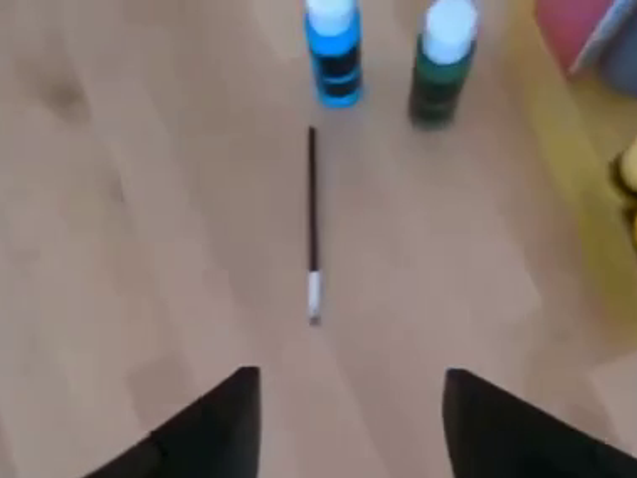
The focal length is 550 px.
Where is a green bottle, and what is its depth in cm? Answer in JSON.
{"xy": [439, 63], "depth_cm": 30.3}
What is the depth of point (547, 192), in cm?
36.5
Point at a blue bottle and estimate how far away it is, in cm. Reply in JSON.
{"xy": [335, 47], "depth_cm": 32.1}
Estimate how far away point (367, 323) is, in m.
0.365
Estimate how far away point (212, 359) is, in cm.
37.2
